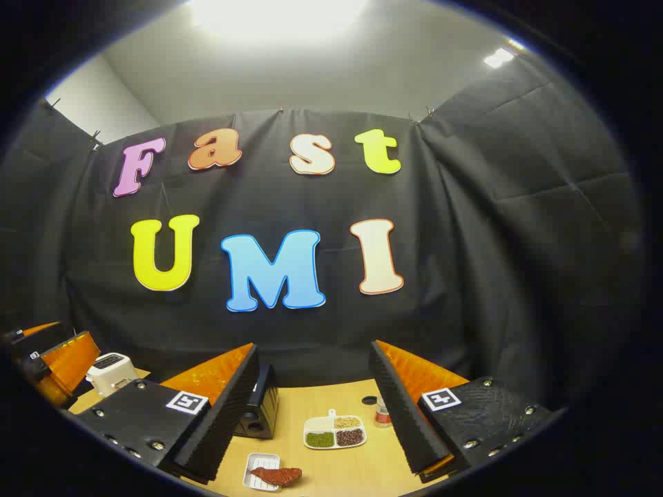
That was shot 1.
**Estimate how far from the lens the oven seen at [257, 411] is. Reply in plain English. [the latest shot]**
Estimated at 0.327 m.

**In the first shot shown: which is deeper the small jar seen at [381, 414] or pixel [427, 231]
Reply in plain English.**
The more distant is pixel [427, 231].

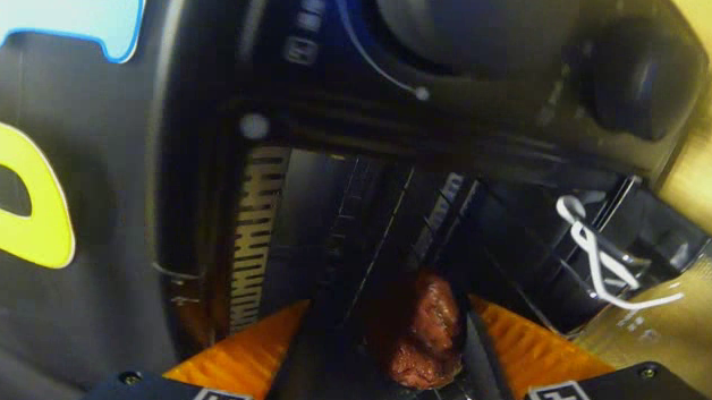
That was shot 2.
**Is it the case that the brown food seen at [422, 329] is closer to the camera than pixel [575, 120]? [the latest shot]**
no

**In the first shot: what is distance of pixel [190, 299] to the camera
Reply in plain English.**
0.636 m from the camera.

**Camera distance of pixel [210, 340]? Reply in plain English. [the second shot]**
The depth is 0.111 m.

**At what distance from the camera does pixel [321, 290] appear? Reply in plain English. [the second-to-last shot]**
It's roughly 0.723 m from the lens.

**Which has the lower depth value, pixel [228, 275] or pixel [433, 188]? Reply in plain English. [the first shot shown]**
Pixel [228, 275], by the look of it.

